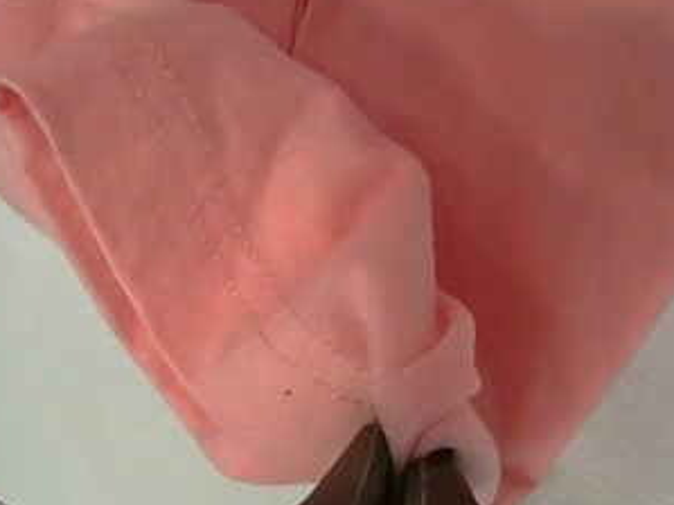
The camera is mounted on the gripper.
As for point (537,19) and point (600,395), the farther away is point (600,395).
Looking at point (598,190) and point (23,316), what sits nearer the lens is point (598,190).
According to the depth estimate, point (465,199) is 8.8 in from the camera.
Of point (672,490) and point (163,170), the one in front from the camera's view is point (163,170).
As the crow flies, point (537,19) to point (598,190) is 1.6 in.
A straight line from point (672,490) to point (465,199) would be 3.9 in long.
